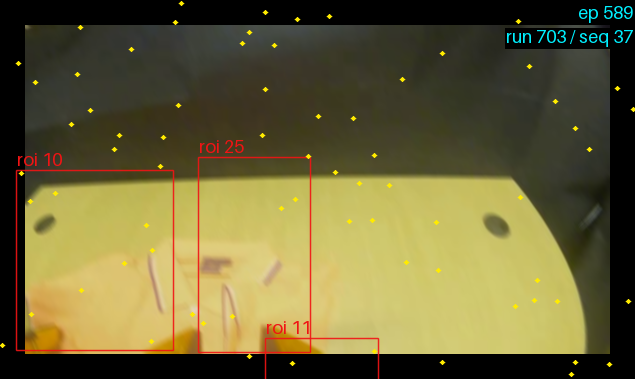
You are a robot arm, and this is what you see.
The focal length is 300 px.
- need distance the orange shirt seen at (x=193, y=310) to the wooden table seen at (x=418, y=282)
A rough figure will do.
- The distance of the orange shirt seen at (x=193, y=310) from the wooden table seen at (x=418, y=282) is about 11 inches.
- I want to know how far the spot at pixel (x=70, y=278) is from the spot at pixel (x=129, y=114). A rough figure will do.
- The segment joining the spot at pixel (x=70, y=278) and the spot at pixel (x=129, y=114) has a length of 13 inches.
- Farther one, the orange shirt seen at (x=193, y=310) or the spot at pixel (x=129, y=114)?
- Of the pair the orange shirt seen at (x=193, y=310) and the spot at pixel (x=129, y=114), the one farther out is the spot at pixel (x=129, y=114).
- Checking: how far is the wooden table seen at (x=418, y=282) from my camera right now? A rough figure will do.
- The z-distance from the camera to the wooden table seen at (x=418, y=282) is 14 inches.
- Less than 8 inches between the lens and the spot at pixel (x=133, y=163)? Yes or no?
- No.
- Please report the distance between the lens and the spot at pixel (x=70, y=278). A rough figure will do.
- In camera coordinates, the spot at pixel (x=70, y=278) has a depth of 10 inches.
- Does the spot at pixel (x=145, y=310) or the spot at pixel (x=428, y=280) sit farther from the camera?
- Out of the spot at pixel (x=145, y=310) and the spot at pixel (x=428, y=280), the one further from the camera is the spot at pixel (x=428, y=280).
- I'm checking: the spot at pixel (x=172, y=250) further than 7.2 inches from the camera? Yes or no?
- Yes.
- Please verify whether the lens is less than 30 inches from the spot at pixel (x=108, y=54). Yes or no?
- Yes.
